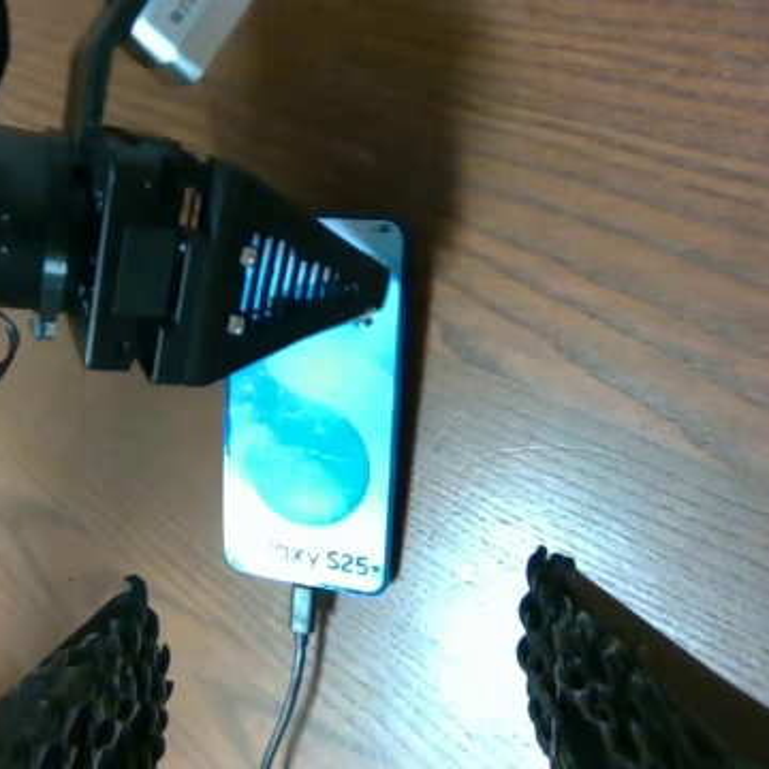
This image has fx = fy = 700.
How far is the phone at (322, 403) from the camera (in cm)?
30.7
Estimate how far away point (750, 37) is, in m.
0.20
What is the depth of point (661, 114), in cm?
22.0
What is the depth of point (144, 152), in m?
0.20
